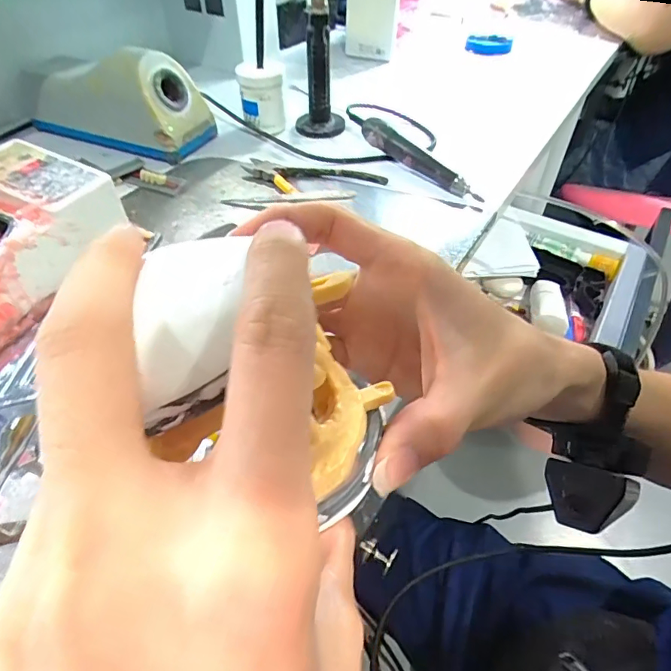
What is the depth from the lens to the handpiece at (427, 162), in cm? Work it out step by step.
Edges: (366, 119), (482, 202)
Real span across the line of sight: about 14.9 cm
Apparent span = sqrt((482 - 366)^2 + (202 - 119)^2) = 143 px
Focal length: about 460 px
Depth = focal length * real span / apparent span = 460 * 14.9 / 143 = 47.9 cm
